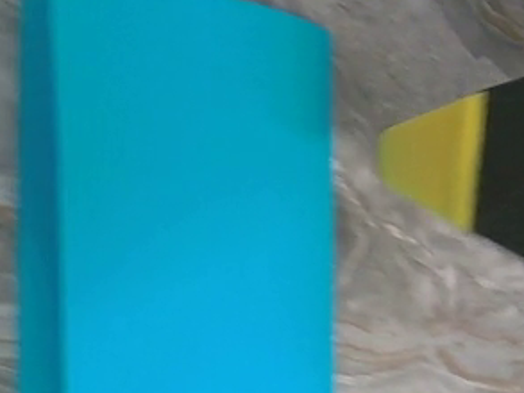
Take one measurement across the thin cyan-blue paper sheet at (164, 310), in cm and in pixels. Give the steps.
True span ≈ 9.2 cm
Opposite edges: (22, 310), (331, 310)
Span in pixels = 331 − 22 = 309 px
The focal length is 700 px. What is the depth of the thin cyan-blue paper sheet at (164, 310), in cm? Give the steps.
Distance = focal length × true span ÷ span in pixels = 700 × 9.2 ÷ 309 = 20.8 cm
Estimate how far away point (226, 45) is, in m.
0.21
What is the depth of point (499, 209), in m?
0.17
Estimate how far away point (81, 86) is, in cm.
18.6
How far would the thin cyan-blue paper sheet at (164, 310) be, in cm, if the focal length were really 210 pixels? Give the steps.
Distance = focal length × true span ÷ span in pixels = 210 × 9.2 ÷ 309 = 6.3 cm
